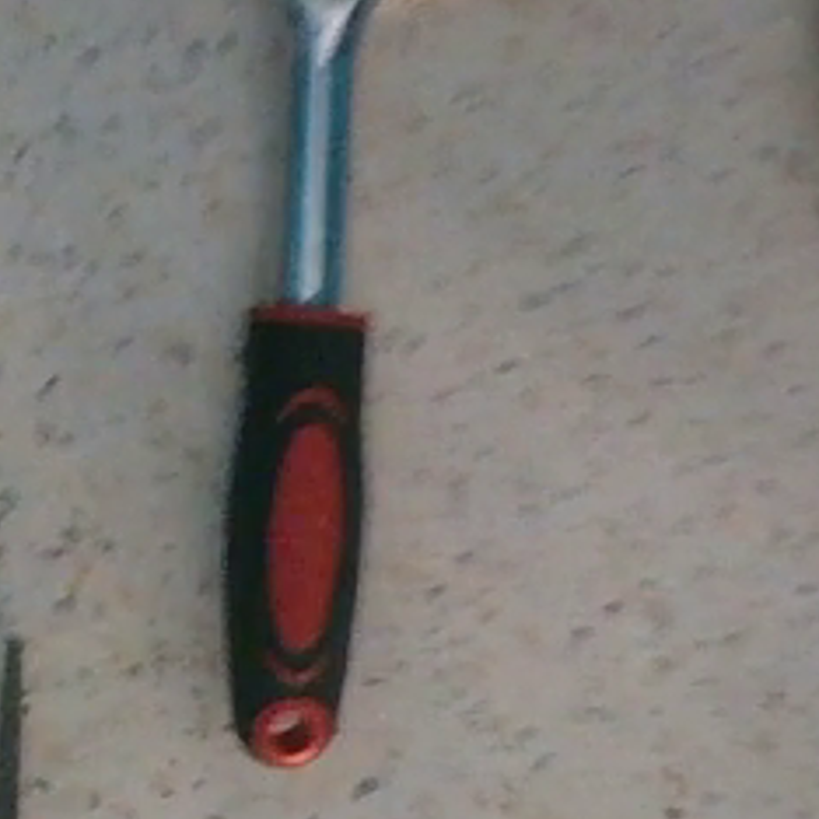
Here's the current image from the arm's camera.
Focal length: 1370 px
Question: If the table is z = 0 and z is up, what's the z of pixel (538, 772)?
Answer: 0 mm

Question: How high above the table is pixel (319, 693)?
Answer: 17 mm

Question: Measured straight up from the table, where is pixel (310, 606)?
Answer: 18 mm

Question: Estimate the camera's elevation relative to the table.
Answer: 211 mm

